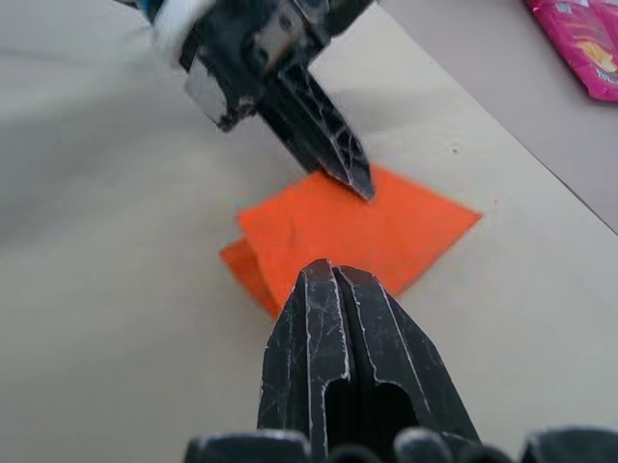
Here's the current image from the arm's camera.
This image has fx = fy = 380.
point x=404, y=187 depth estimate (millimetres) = 191
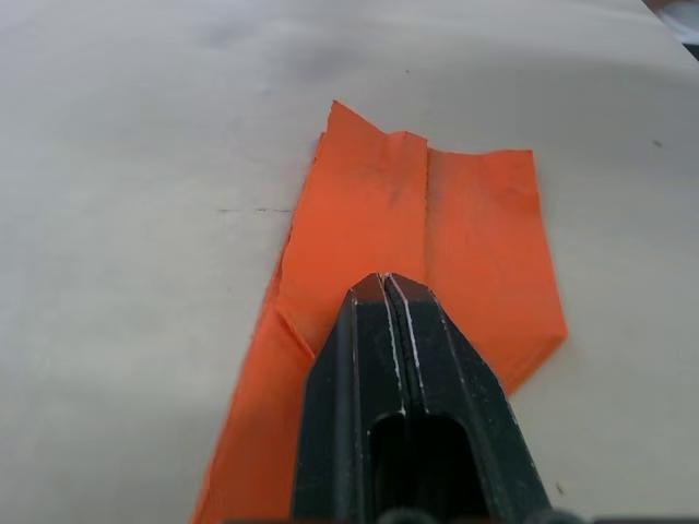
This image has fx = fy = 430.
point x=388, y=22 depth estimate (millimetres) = 223
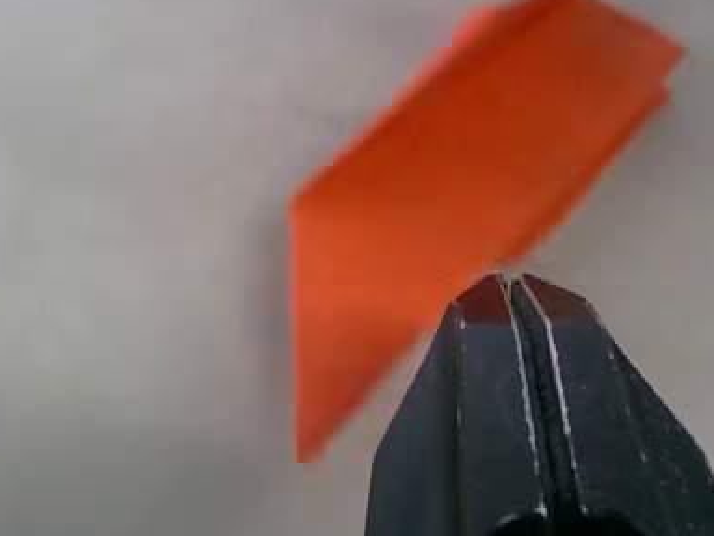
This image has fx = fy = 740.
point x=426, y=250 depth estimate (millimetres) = 142
